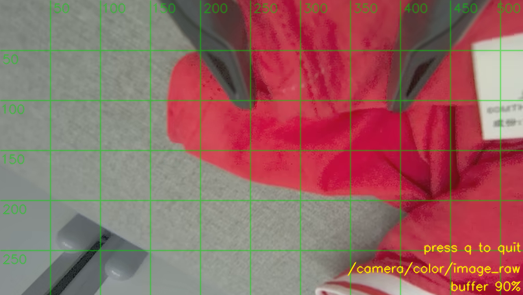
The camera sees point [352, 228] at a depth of 174 millimetres.
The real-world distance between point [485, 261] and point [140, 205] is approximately 186 millimetres.
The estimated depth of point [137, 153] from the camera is 188 millimetres.
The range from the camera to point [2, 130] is 216 millimetres.
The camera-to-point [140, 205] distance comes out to 218 millimetres.
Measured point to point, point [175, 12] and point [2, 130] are 195 millimetres apart.
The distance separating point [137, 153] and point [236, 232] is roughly 70 millimetres.
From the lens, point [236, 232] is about 204 millimetres away.
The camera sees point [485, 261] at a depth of 100 millimetres.
